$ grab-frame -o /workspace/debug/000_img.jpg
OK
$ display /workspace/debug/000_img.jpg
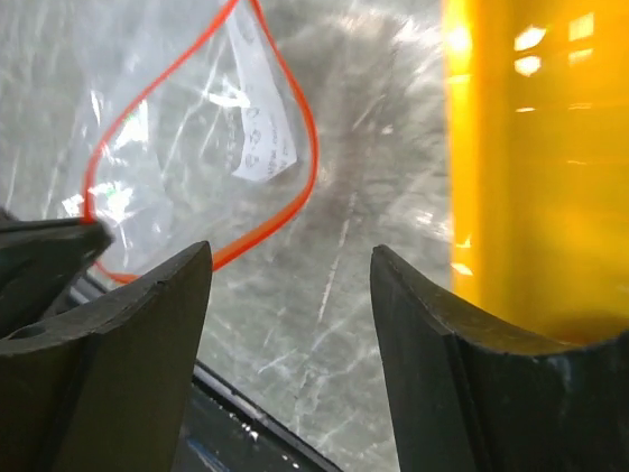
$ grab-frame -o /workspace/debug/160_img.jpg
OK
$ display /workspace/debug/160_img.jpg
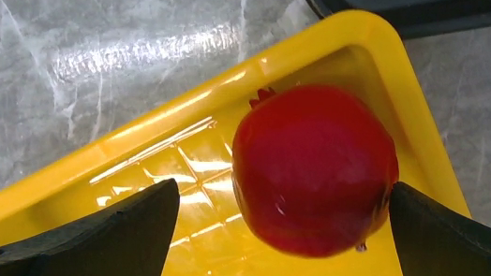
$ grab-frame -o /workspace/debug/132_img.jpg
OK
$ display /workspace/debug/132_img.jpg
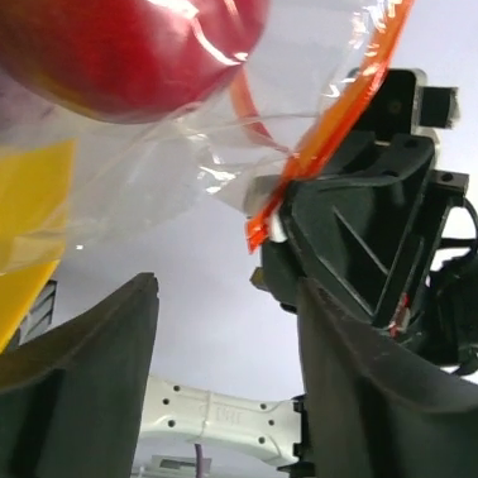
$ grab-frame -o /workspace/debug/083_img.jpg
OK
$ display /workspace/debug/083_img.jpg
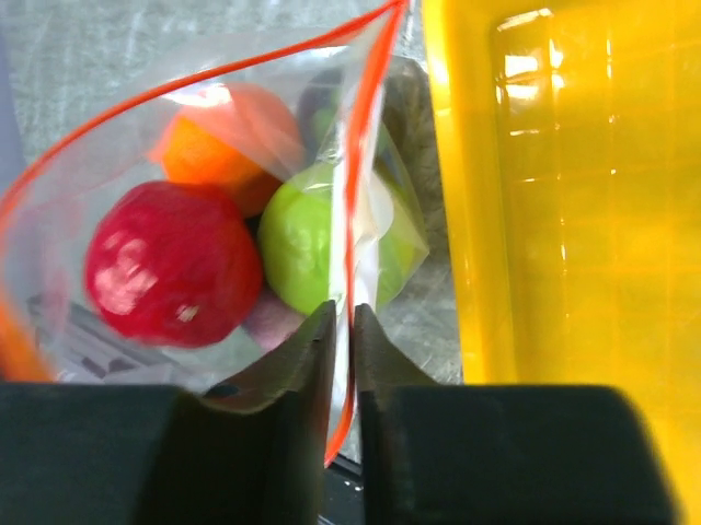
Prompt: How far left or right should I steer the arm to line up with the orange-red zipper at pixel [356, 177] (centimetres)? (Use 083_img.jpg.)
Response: Right: 0.4 cm.

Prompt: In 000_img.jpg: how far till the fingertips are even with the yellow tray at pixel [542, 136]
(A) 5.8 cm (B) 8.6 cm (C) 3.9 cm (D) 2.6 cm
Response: (B) 8.6 cm

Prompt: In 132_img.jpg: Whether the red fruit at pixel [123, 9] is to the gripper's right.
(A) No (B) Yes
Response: (A) No

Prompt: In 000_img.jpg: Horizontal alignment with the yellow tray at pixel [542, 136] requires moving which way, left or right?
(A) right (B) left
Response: (A) right

